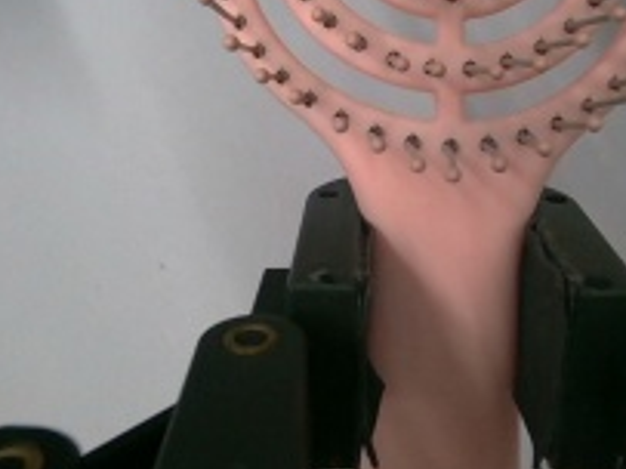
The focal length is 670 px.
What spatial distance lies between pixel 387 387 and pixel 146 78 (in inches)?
5.16

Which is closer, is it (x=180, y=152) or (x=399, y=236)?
(x=399, y=236)

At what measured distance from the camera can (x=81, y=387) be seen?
0.174 meters

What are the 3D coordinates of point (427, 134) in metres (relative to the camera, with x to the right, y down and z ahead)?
(0.013, -0.012, 0.075)

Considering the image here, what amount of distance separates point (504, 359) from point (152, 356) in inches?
4.29

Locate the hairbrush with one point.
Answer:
[442,44]

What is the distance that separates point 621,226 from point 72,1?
0.164 m

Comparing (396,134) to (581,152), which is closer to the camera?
(396,134)

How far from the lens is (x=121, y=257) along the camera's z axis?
17.8cm

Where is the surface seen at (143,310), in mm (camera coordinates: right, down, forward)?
(-42, 19, 175)

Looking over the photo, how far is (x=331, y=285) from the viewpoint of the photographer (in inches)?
2.83

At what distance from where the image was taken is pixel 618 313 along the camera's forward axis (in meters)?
0.068

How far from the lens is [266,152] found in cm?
17.6

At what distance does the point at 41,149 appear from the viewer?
18.9cm

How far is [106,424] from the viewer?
0.560ft

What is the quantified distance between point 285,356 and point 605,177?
12.0cm

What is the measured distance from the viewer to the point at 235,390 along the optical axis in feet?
0.204

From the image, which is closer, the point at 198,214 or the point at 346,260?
the point at 346,260
